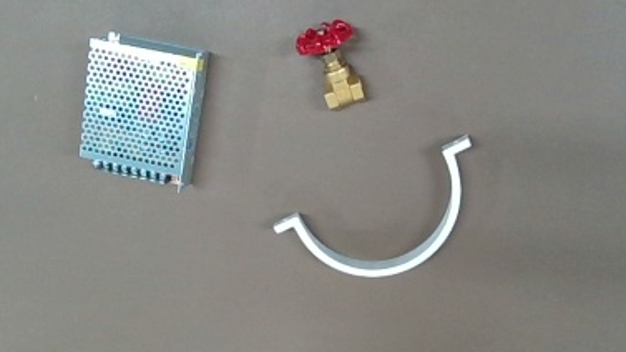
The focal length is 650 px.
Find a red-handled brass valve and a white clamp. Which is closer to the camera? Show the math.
Red-handled brass valve: at (319, 42), depth ≈ 54.6 cm
White clamp: at (401, 264), depth ≈ 60.8 cm
Comparison: 54.6 < 60.8
Answer: red-handled brass valve
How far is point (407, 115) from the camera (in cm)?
59.7
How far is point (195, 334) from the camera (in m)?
0.670
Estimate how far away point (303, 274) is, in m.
0.643
